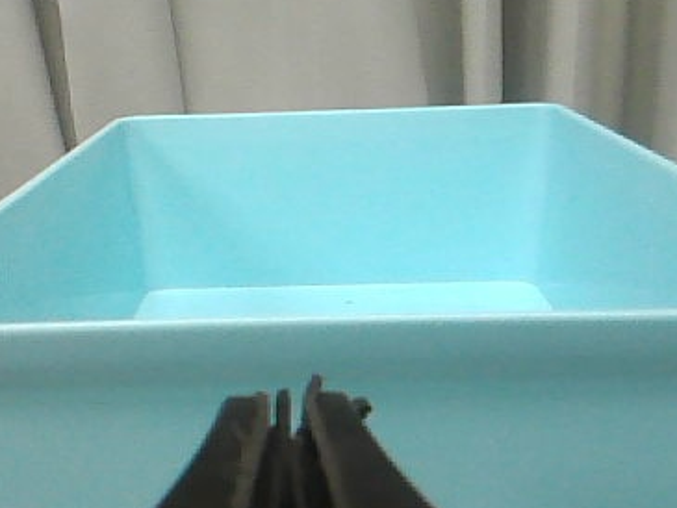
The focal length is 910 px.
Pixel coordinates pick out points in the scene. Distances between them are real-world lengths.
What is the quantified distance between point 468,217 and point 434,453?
0.311 meters

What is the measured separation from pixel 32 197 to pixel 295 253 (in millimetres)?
200

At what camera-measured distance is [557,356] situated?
19.5 centimetres

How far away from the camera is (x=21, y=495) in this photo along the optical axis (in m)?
0.207

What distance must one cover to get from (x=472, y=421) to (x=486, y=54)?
49.0 centimetres

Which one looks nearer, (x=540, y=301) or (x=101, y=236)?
(x=101, y=236)

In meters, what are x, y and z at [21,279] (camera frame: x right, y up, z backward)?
(-0.111, -0.009, -0.313)

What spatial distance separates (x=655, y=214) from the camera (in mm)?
336

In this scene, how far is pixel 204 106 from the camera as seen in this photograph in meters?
0.677

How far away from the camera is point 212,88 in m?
0.671

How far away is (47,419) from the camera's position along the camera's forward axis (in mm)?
200

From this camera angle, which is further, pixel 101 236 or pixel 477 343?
pixel 101 236

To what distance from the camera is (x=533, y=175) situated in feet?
1.626

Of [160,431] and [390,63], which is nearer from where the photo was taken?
[160,431]

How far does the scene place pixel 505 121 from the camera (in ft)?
1.612

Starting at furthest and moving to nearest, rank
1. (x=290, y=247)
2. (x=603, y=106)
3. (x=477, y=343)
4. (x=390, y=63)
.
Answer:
(x=603, y=106)
(x=390, y=63)
(x=290, y=247)
(x=477, y=343)

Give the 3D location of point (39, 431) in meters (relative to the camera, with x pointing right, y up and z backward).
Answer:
(-0.067, -0.040, -0.201)

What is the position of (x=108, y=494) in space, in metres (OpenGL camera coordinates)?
(-0.053, -0.055, -0.208)

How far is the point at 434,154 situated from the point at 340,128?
0.053 m

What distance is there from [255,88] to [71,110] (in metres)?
0.137

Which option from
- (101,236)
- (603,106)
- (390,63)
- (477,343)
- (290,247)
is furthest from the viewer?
(603,106)

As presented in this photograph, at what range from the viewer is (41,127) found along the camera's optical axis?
0.660 meters
